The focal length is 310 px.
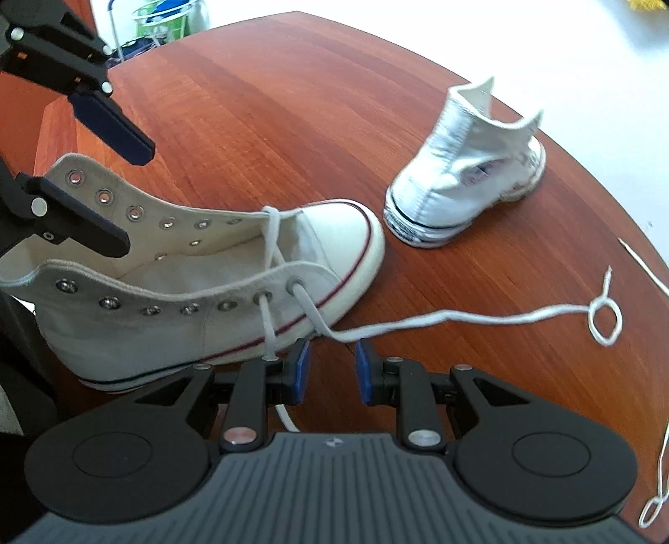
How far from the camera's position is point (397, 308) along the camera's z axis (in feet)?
0.717

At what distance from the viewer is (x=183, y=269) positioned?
7.30 inches

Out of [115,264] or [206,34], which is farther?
[206,34]

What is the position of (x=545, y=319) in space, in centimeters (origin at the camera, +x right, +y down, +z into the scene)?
(18.3, 4.0, 22.0)

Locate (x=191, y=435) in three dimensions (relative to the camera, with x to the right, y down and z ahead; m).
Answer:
(-0.027, 0.032, 0.052)

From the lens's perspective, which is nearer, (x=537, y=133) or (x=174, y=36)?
(x=537, y=133)

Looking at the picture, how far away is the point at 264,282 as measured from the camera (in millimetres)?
161

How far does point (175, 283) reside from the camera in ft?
0.589

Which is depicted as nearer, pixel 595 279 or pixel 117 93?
pixel 595 279

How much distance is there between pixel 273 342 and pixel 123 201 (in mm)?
111

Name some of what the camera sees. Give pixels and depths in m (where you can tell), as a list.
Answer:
- white canvas high-top sneaker [176, 289]
- white flat shoelace [418, 322]: 0.212 m
- reddish-brown wooden table [293, 126]: 0.318 m
- shoe [201, 289]

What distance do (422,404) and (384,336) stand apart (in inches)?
5.45

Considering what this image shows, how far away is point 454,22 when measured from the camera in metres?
0.386

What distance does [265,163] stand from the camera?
28.5 centimetres

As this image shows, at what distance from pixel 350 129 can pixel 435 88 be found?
19.8cm

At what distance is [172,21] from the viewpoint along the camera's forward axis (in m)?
0.989

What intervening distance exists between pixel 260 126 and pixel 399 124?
159 mm

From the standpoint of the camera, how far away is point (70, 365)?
0.434 feet
